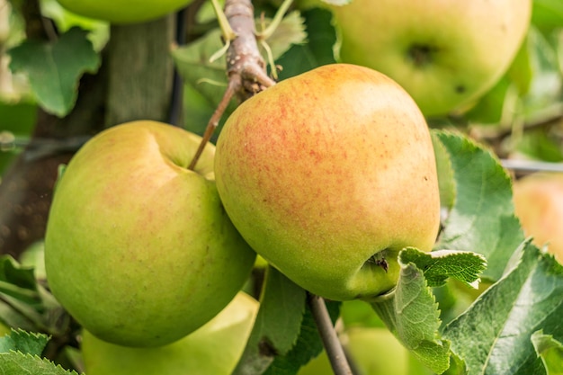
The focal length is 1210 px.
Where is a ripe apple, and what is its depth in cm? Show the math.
Pixel: (330, 179)
Opposite edges: (278, 84), (391, 287)
Span in pixels = sqrt((391 - 278)^2 + (287 - 84)^2) = 232 px
Physical span: about 7.0 cm
Distance = focal length * physical span / span in pixels = 1210 * 7.0 / 232 = 36.5 cm
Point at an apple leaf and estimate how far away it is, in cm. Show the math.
Pixel: (479, 204)
Opposite edges: (460, 134), (495, 280)
Span in pixels = sqrt((495 - 460)^2 + (280 - 134)^2) = 150 px
Physical span: about 5.5 cm
Distance = focal length * physical span / span in pixels = 1210 * 5.5 / 150 = 44.4 cm
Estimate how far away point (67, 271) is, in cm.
40.4
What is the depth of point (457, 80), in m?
0.501
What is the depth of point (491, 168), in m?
0.444
